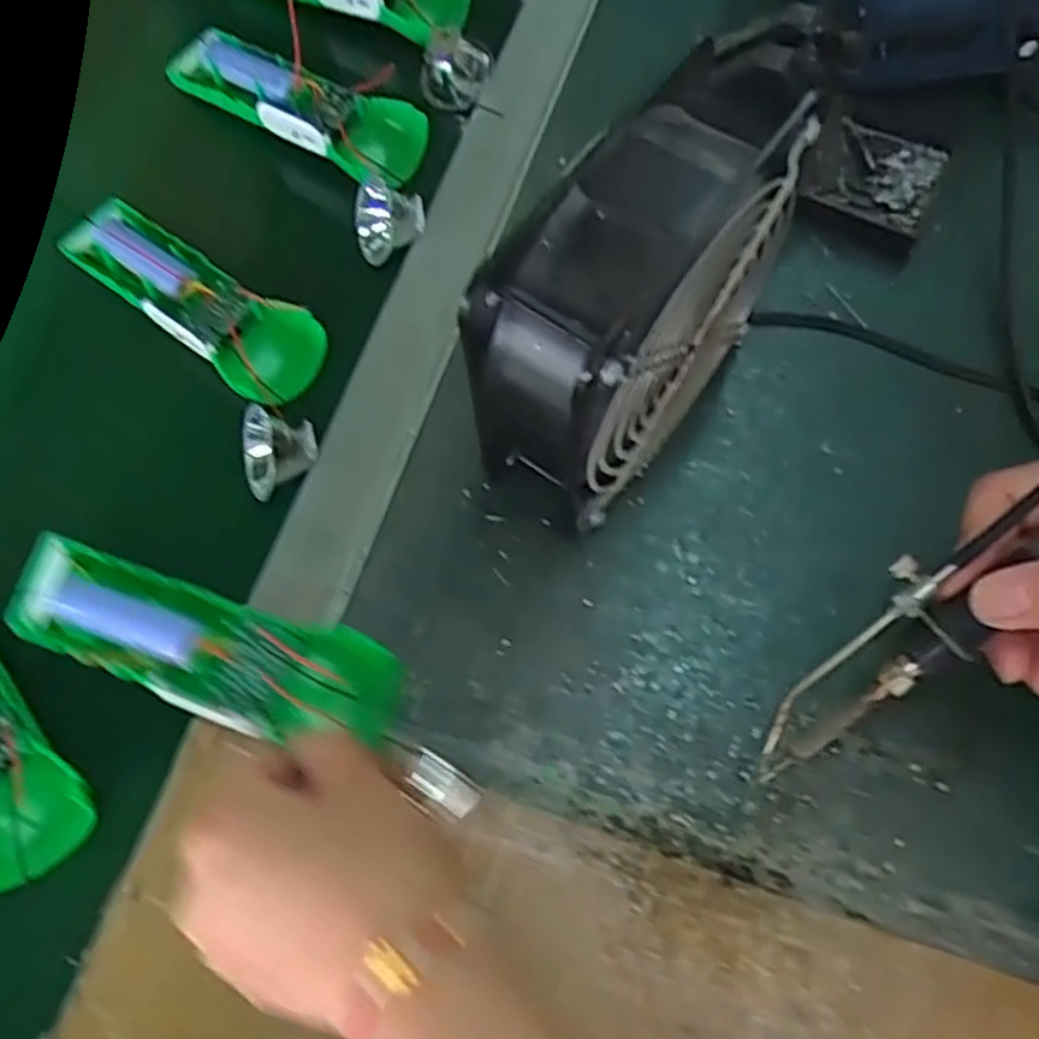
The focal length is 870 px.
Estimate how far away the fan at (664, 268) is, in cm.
34.6
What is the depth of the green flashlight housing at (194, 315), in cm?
42.6
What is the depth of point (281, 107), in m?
0.440
